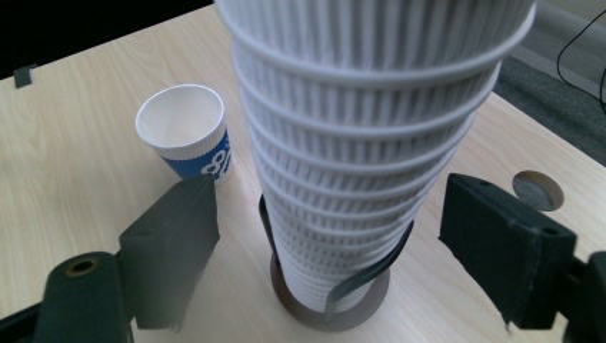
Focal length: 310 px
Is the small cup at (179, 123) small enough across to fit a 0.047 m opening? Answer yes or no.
No
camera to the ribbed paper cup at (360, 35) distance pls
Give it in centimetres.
Roughly 6.1 cm from the viewpoint.
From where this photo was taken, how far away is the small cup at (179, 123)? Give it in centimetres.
31.5 cm, roughly.
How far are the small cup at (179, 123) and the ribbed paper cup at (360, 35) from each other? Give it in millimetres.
Around 289 mm, point to point.
